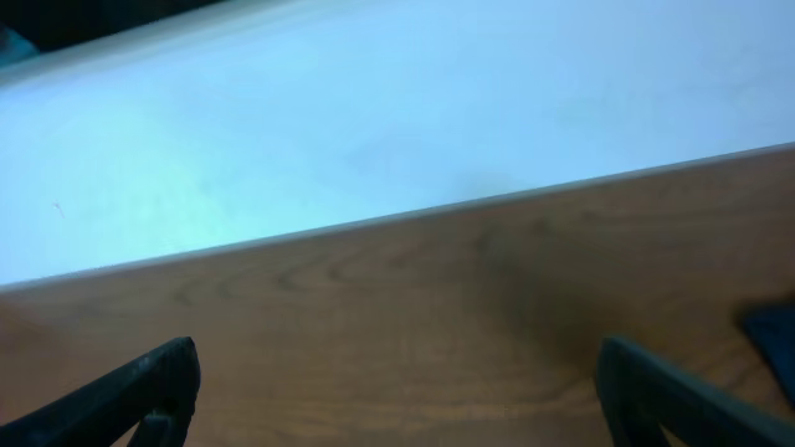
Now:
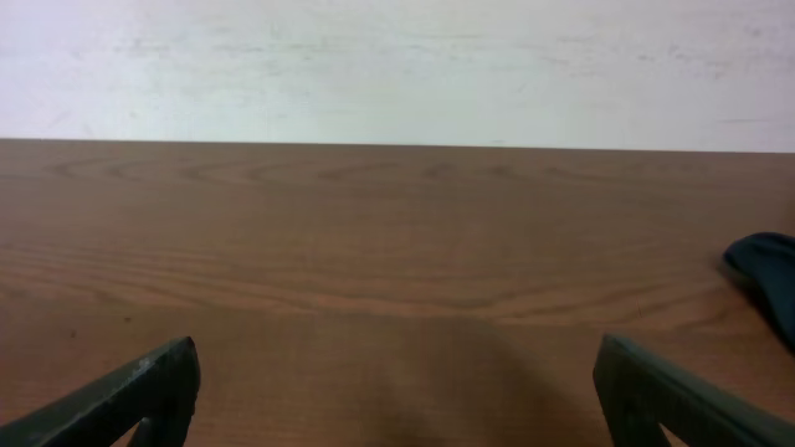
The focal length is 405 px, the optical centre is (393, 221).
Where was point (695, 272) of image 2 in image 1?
[719, 331]
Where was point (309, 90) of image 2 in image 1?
[358, 185]
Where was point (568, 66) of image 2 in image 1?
[588, 121]
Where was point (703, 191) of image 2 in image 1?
[728, 219]
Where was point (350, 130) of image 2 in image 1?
[400, 206]
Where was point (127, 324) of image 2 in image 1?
out of view
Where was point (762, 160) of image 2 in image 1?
[788, 159]
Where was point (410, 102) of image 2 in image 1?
[448, 176]
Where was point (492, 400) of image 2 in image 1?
out of view
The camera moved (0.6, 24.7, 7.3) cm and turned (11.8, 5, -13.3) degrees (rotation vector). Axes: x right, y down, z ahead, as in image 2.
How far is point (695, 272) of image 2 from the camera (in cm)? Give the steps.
Same point in image 1: (719, 331)
Lens distortion: small
Corrected for the turn = (719, 331) rotated by (-11.8, -5, 13.3) degrees = (649, 490)
Disparity in y = 490 − 272 = 218 px
Pixels from centre = 490 − 221 = 269 px
Depth = (focal length × move down − pixels from centre × move ahead) ÷ disparity = (405 × 24.7 − 269 × 7.3) ÷ 218 = (10003.5 − 1963.7) ÷ 218 = 8039.8 ÷ 218 = 36.9 cm
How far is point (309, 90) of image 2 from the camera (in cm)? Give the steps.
Same point in image 1: (358, 185)
Lens distortion: small
Corrected for the turn = (358, 185) rotated by (-11.8, -5, 13.3) degrees = (322, 257)
Disparity in y = 257 − 90 = 167 px
Pixels from centre = 257 − 221 = 36 px
Depth = (focal length × move down − pixels from centre × move ahead) ÷ disparity = (405 × 24.7 − 36 × 7.3) ÷ 167 = (10003.5 − 262.8) ÷ 167 = 9740.7 ÷ 167 = 58.3 cm
